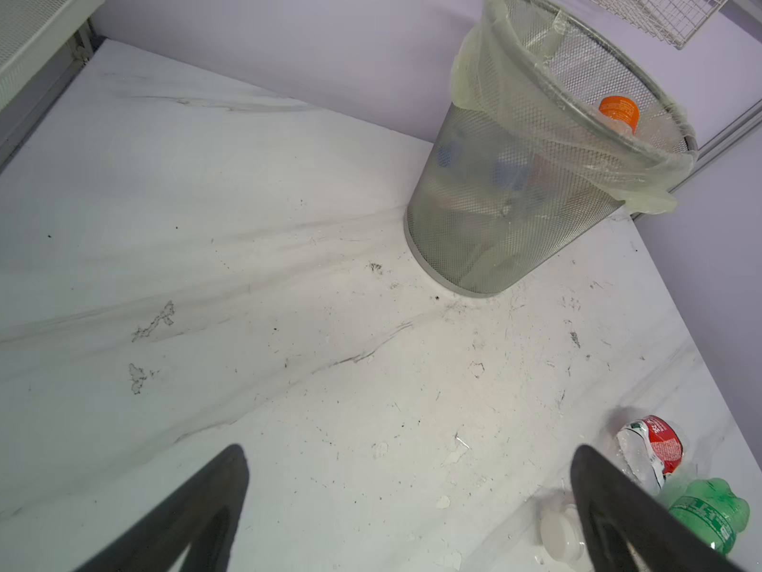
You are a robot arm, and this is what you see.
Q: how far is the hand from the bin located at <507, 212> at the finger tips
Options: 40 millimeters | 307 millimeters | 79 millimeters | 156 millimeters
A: 307 millimeters
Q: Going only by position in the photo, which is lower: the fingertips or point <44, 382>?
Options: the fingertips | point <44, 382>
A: the fingertips
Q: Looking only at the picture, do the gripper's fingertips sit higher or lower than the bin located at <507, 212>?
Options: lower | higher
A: lower
